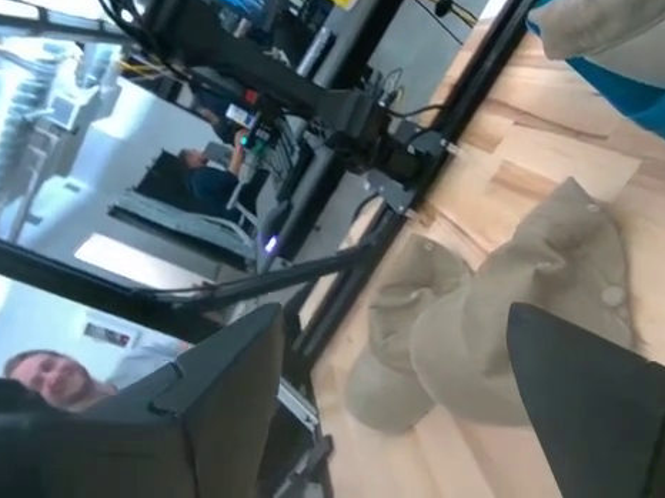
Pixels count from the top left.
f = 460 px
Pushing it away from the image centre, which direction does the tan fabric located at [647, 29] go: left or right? right
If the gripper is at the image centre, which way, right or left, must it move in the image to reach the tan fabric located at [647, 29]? right
